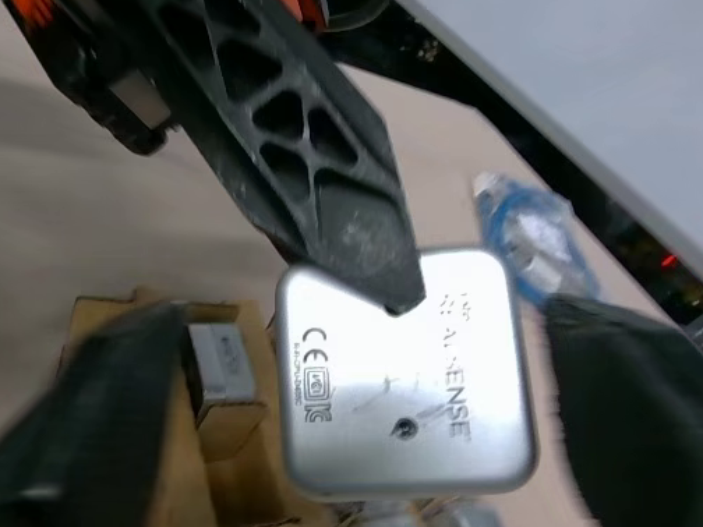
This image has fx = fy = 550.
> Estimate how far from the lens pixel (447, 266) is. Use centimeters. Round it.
10 centimeters
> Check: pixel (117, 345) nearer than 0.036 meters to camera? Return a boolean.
False
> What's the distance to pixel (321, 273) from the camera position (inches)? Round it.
4 inches
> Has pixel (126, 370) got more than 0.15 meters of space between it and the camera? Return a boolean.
False
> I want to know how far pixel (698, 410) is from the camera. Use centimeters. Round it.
6 centimeters
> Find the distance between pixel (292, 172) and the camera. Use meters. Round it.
0.09 meters
